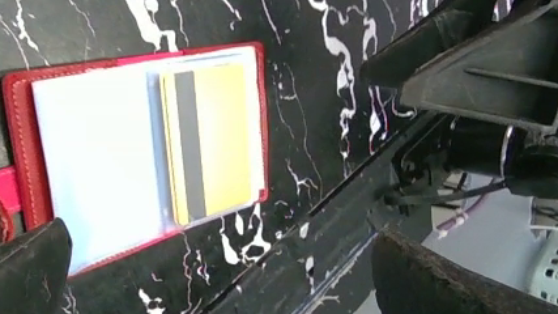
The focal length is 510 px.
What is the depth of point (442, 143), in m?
0.49
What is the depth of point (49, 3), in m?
0.23
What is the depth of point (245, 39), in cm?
31.5
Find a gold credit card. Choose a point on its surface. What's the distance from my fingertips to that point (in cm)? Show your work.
Where the fingertips would meet: at (217, 231), depth ≈ 14.9 cm
Gold credit card: at (204, 100), depth ≈ 28.5 cm
Ahead = object depth − fingertip depth = 28.5 − 14.9 = 13.6 cm
Right of the fingertips ≈ -0.9 cm
Down from the fingertips ≈ -5.5 cm
Distance = √(ahead² + right² + down²) = √(13.6² + (-0.9)² + (-5.5)²) = 14.7 cm
